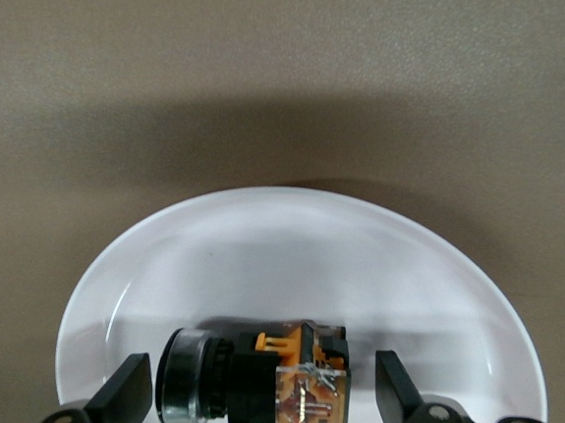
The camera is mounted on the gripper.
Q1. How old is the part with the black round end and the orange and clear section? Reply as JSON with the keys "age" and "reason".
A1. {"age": null, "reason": "The photo does not show how old the part is."}

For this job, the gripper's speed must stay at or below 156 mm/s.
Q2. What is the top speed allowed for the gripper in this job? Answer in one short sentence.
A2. The gripper may move at up to 156 mm/s.

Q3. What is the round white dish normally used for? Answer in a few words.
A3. Serving or holding food

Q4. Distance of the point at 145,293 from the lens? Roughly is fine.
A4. The point at 145,293 sits about 15 cm away.

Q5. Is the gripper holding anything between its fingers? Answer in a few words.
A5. No, nothing is gripped yet

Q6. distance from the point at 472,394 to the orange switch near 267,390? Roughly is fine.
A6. Around 8 cm, point to point.

